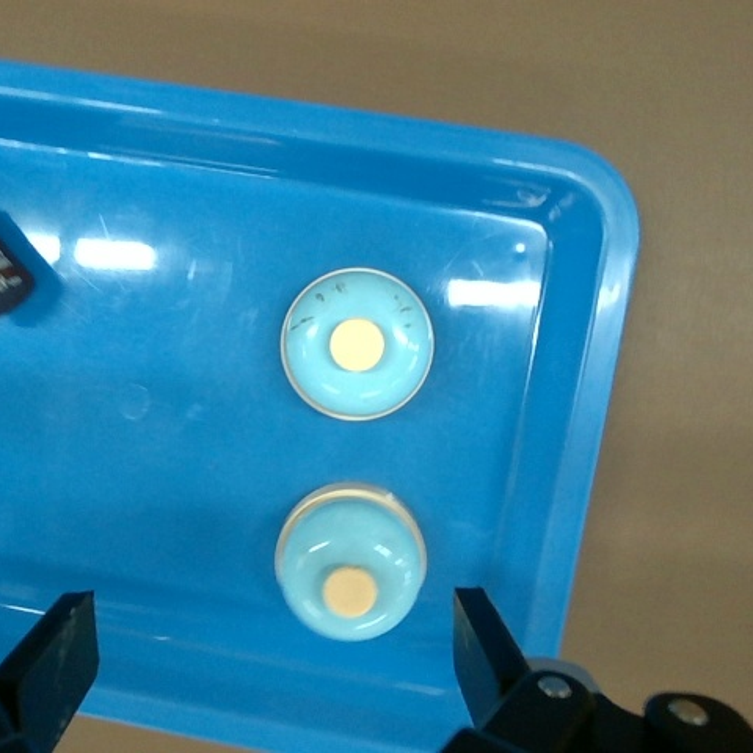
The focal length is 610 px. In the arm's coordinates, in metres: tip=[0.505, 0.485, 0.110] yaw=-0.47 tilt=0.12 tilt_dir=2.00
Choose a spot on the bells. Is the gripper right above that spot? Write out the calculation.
Bells: at (356, 386)
Spot straight below the gripper: (306, 516)
Offset right in the picture ~ 0.021 m
Offset up in the picture ~ 0.053 m
Picture right, in the arm's axes = (cos(yaw), sin(yaw)) = (cos(-0.47), sin(-0.47)) = (0.892, -0.453)
Picture up, in the arm's axes = (-sin(yaw), cos(yaw)) = (0.453, 0.892)
Move = offset right * picture right + offset up * picture up = 0.021 * (0.892, -0.453) + 0.053 * (0.453, 0.892) = (0.043, 0.038) m
Target = tip + move = (0.505, 0.485) + (0.043, 0.038) = (0.548, 0.523) m
Length of the move = sqrt(0.043**2 + 0.038**2) = 0.057 m
Lined up (within 0.02 m)? 0.057 >= 0.02, so no
